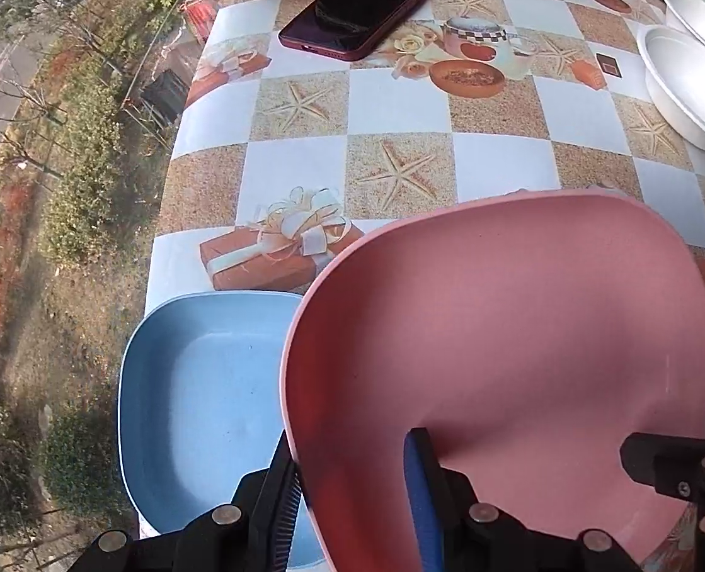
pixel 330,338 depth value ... 0.126 meters
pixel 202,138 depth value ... 0.251 meters
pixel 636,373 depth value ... 0.130 meters
